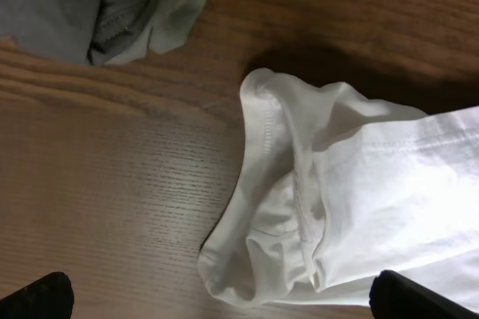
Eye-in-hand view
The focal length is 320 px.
For the fingers to line up with the white garment @ [429, 186], the hand should shift 142 millimeters to the right.
Along the tool axis, the white garment @ [429, 186] sits beyond the tool tip by 120 millimeters.
